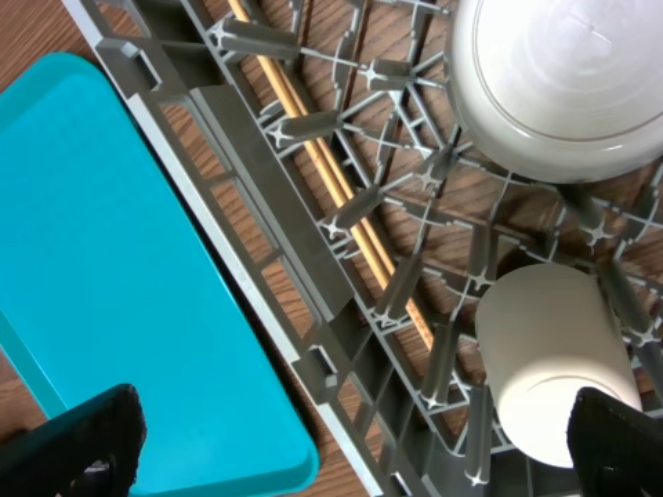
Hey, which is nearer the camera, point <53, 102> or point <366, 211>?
Point <366, 211>.
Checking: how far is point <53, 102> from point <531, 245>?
38.0 centimeters.
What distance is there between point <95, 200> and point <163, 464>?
28.3 centimeters.
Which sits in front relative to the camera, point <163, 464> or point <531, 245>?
Point <531, 245>.
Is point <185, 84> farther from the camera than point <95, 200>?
No.
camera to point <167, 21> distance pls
27.5 centimeters.
